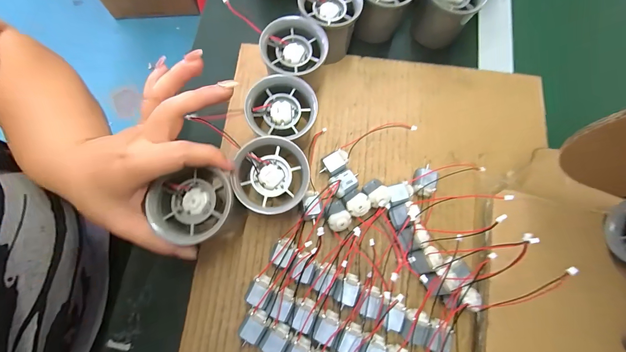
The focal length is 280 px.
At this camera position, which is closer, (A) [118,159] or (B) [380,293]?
(A) [118,159]

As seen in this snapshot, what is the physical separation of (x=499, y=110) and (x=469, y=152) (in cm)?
5.1

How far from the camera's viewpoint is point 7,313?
171 millimetres

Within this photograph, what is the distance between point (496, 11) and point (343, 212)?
318 millimetres

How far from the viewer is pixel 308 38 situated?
246 mm

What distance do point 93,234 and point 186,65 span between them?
212mm

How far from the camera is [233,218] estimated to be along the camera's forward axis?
0.239m

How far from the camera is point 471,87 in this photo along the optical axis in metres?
0.280

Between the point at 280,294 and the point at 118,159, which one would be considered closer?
the point at 118,159

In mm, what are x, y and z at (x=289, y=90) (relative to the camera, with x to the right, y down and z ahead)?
(-19, -71, 231)

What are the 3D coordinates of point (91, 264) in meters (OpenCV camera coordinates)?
(-0.218, 0.088, 0.276)

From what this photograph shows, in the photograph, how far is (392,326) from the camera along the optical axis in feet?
0.718

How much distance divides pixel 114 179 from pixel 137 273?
0.104 m

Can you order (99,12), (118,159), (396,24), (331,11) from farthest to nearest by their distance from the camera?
(99,12) → (396,24) → (331,11) → (118,159)

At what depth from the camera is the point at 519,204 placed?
9.77 inches

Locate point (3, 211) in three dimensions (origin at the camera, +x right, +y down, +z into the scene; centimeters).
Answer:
(-19.3, 2.2, 17.5)

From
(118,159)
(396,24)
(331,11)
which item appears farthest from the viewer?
(396,24)

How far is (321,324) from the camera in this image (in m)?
0.217

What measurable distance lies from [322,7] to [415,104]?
0.128 m

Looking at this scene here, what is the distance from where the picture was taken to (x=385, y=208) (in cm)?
24.0

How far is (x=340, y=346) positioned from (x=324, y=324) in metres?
0.019

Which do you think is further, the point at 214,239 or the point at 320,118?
the point at 320,118

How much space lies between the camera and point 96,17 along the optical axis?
46.50 inches
